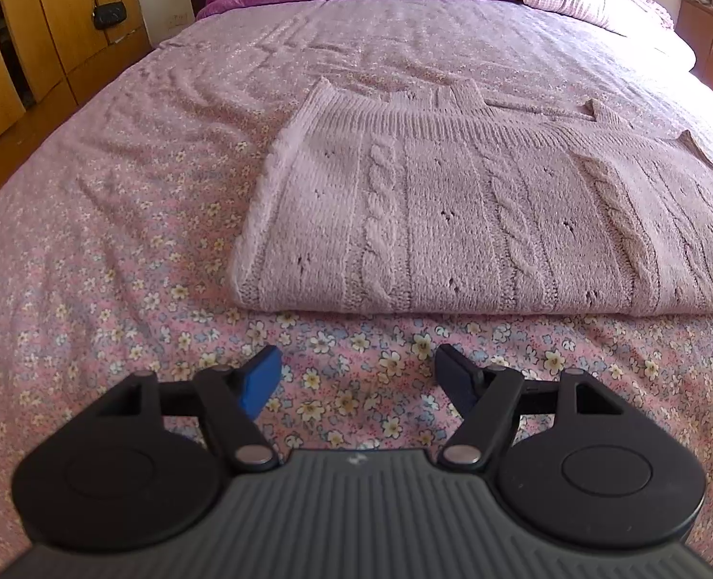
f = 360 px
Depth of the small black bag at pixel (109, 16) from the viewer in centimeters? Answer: 126.8 centimeters
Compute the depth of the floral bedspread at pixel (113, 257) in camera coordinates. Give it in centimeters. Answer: 21.3 centimeters
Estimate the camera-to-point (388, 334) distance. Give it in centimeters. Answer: 16.8 centimeters
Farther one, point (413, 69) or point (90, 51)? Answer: point (90, 51)
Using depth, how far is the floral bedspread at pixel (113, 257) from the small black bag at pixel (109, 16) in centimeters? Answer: 234.8 centimeters
